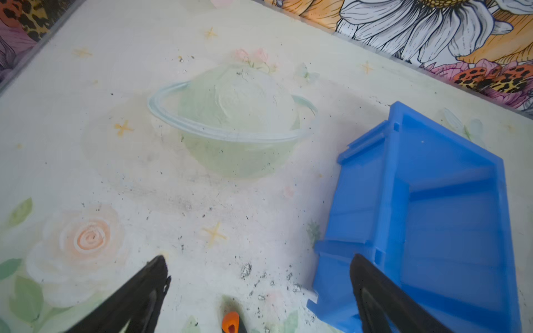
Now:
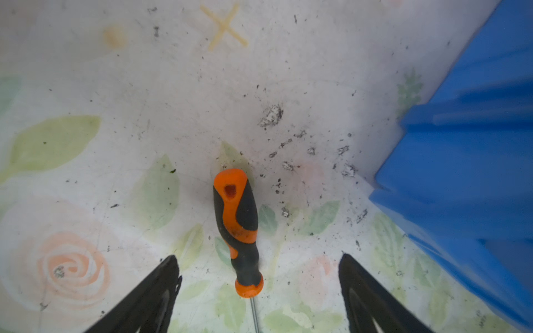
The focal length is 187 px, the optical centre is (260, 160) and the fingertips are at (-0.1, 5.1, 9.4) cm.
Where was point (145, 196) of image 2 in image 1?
out of view
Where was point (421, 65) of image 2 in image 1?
[314, 216]
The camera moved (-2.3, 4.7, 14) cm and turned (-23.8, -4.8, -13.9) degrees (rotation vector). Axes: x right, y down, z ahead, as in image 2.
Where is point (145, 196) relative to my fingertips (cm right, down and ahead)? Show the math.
Match in image 1: out of view, so can't triangulate
Depth ≈ 12.2 cm
Right of the camera = (x - centre x) × depth / focal length = (145 - 260) × 12.2 / 187 = -7.5 cm
Down from the camera = (y - centre y) × depth / focal length = (196 - 160) × 12.2 / 187 = 2.3 cm
From the fingertips = (right, down, depth) - fingertips = (-7.5, 2.3, 12.2) - (-0.1, 5.1, 9.4) = (-7.4, -2.8, 2.8) cm
Between the fingers? no
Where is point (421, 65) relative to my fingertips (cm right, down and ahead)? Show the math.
Match in image 1: (314, 216)
Lens distortion: small
With the camera's turn undone = (314, 216) rotated by (23.8, 4.8, 13.9) degrees = (323, 151)
Disparity in x = 323 - 421 = -98 px
Pixels from centre = 323 - 260 = 63 px
Depth = (focal length × move right - pixels from centre × move ahead) / disparity = (187 × (-2.3) - 63 × 14) / (-98) = (-430.1 - 882) / (-98) = -1312.1 / (-98) = 13.4 cm
Right of the camera ≈ 11.6 cm
Down from the camera ≈ -6.4 cm
From the fingertips = (right, down, depth) - fingertips = (11.6, -6.4, 13.4) - (-0.1, 5.1, 9.4) = (11.7, -11.5, 4.0) cm
Between the fingers? no
